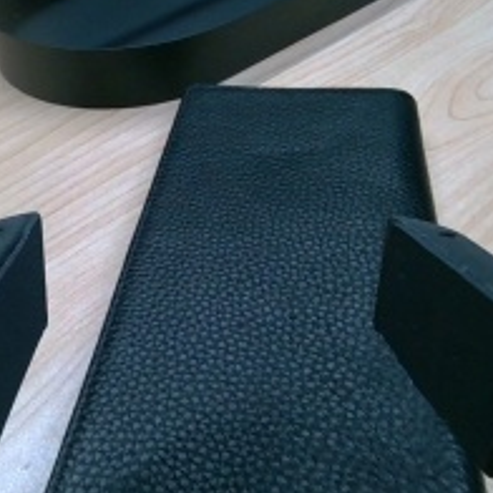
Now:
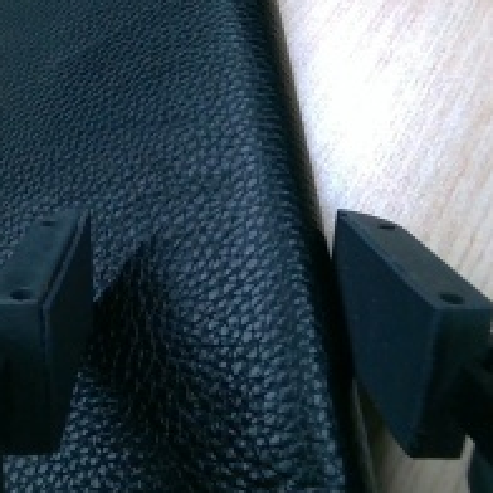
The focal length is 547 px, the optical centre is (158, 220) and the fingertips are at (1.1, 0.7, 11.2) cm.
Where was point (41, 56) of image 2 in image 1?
[245, 144]
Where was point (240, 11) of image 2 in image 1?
[408, 167]
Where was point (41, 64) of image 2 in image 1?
[244, 149]
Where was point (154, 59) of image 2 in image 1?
[333, 176]
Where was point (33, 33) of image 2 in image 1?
[239, 126]
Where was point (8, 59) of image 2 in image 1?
[216, 136]
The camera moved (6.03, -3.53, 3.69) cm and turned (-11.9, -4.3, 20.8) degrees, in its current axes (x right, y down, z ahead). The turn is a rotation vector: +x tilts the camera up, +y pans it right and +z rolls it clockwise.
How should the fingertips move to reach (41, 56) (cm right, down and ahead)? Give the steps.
In image 1: (245, 144)
Lens distortion: small
Corrected for the turn = (245, 144) rotated by (11.9, 4.3, -20.8) degrees = (237, -13)
Parallax in x = 237 - 41 = 196 px
Pixels from centre = 237 - 158 = 79 px
Depth = (focal length * move right - pixels from centre * move ahead) / parallax = (547 * 6.03 - 79 * 3.69) / 196 = (3298.41 - 291.51) / 196 = 3006.9 / 196 = 15.3 cm
Right of the camera = (x - centre x) * depth / focal length = (41 - 158) * 15.3 / 547 = -3.3 cm
Down from the camera = (y - centre y) * depth / focal length = (56 - 220) * 15.3 / 547 = -4.6 cm
Offset = (right, down, depth) - fingertips = (-3.3, -4.6, 15.3) - (1.1, 0.7, 11.2) = (-4.4, -5.3, 4.1) cm
Would closing now pinch that exact spot? no
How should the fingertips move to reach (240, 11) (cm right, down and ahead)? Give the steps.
In image 1: (408, 167)
Lens distortion: small
Corrected for the turn = (408, 167) rotated by (11.9, 4.3, -20.8) degrees = (415, -58)
Parallax in x = 415 - 240 = 175 px
Pixels from centre = 415 - 158 = 257 px
Depth = (focal length * move right - pixels from centre * move ahead) / parallax = (547 * 6.03 - 257 * 3.69) / 175 = (3298.41 - 948.33) / 175 = 2350.08 / 175 = 13.4 cm
Right of the camera = (x - centre x) * depth / focal length = (240 - 158) * 13.4 / 547 = 2.0 cm
Down from the camera = (y - centre y) * depth / focal length = (11 - 220) * 13.4 / 547 = -5.1 cm
Offset = (right, down, depth) - fingertips = (2.0, -5.1, 13.4) - (1.1, 0.7, 11.2) = (0.9, -5.8, 2.2) cm
Would closing now pinch that exact spot? no
